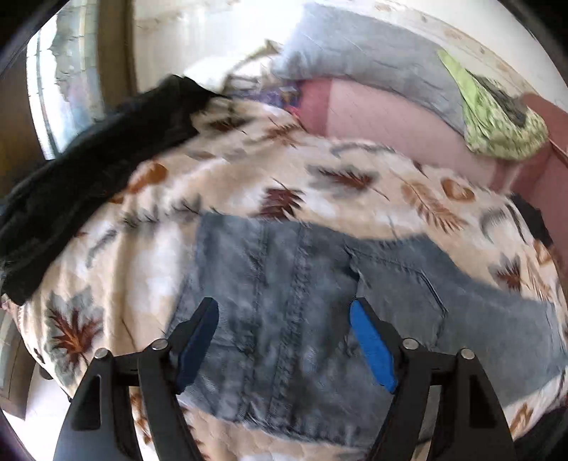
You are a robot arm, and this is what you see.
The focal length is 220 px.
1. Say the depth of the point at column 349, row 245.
21.7cm
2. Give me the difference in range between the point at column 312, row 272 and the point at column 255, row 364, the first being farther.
4.5cm
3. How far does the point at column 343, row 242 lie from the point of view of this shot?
21.8cm
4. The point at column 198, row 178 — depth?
28.9cm
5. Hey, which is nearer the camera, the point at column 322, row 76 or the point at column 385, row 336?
the point at column 385, row 336
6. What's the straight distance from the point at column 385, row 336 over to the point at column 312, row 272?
11.3cm
